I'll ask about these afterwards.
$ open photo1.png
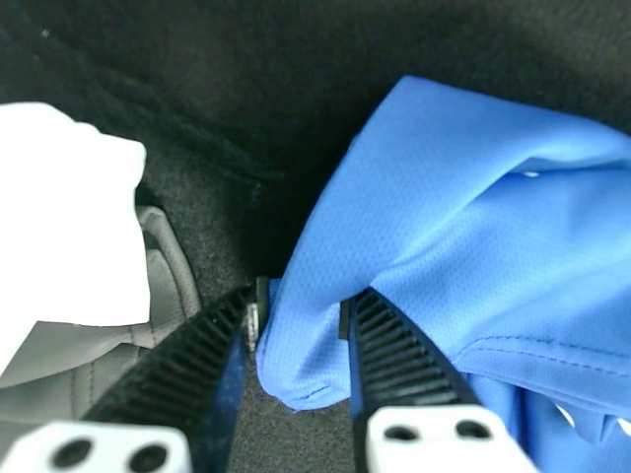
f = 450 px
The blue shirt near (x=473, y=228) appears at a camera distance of 14.0 centimetres.
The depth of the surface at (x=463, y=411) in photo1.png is 8.1 centimetres.
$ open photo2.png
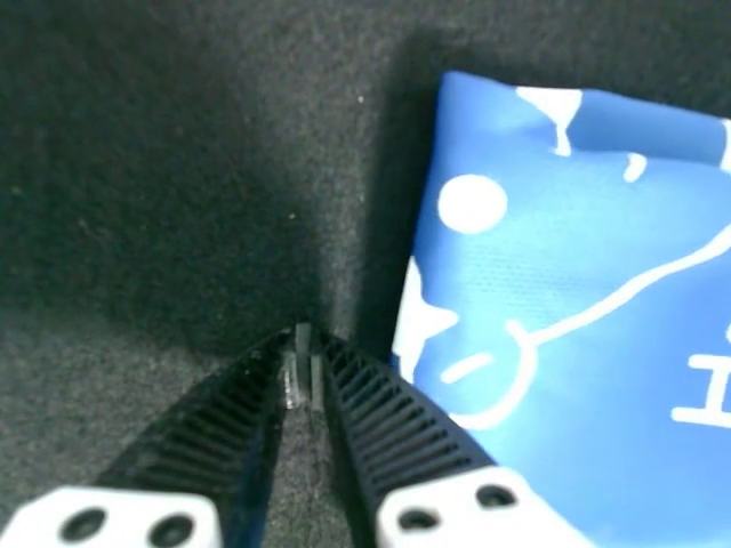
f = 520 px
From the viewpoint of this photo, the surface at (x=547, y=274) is 13.4 centimetres away.
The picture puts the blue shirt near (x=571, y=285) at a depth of 13.5 centimetres.
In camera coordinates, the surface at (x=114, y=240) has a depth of 14.5 centimetres.
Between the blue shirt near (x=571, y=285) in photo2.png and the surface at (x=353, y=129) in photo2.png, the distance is 7.1 centimetres.
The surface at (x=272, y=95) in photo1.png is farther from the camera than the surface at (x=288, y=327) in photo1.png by 2.4 centimetres.
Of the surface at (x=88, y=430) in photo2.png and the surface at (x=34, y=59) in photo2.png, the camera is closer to the surface at (x=34, y=59) in photo2.png.
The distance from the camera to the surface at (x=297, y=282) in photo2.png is 15.0 centimetres.
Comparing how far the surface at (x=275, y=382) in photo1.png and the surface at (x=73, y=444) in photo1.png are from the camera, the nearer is the surface at (x=73, y=444) in photo1.png.
